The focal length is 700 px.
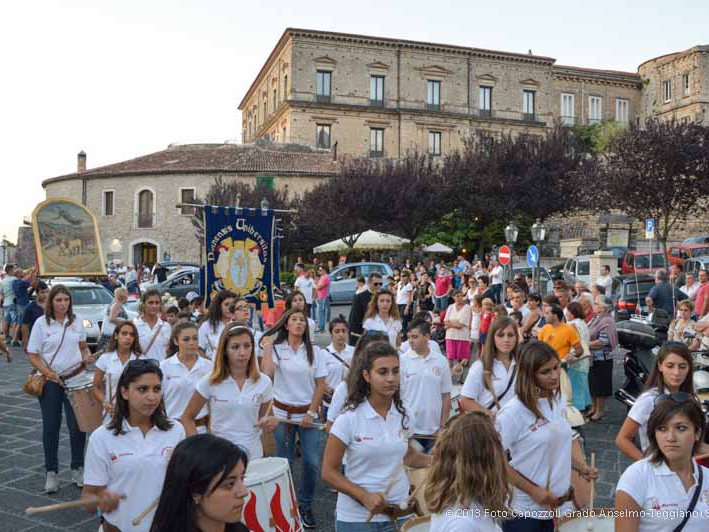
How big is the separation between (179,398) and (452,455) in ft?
10.3

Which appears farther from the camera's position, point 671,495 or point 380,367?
point 380,367

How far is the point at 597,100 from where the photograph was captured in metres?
61.4

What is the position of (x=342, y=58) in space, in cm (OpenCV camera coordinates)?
(-87, -1499, 5052)

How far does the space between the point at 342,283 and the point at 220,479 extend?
22435 mm

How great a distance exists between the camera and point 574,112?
60.2m

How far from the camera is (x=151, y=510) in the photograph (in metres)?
3.35

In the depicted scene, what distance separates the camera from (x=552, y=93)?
57.1 meters

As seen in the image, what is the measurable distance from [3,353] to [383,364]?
722cm

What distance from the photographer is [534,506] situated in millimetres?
3514

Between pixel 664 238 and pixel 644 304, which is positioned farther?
pixel 664 238

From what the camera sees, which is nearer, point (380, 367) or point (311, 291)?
point (380, 367)

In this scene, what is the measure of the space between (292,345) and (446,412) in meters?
1.39

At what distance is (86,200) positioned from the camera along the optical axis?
46809 millimetres

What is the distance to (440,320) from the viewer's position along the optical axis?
44.7 feet

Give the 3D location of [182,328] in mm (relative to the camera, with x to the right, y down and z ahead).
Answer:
(-1351, 491, 5482)

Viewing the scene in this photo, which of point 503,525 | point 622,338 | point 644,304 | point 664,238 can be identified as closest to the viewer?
point 503,525

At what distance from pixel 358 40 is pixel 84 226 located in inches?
1531

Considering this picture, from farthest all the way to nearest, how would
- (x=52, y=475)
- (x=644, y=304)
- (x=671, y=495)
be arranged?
(x=644, y=304) → (x=52, y=475) → (x=671, y=495)

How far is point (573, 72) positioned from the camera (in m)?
59.9

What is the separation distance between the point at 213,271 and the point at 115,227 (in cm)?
3819

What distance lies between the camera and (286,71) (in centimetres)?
5089

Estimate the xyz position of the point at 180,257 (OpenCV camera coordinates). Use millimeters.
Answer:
(-11307, -553, 45350)
